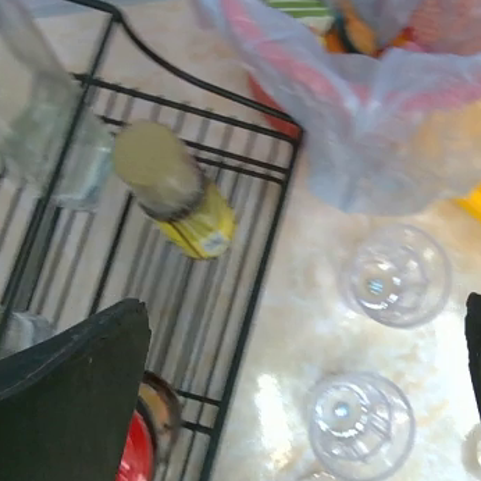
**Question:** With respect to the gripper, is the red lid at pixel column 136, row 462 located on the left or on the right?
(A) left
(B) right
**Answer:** A

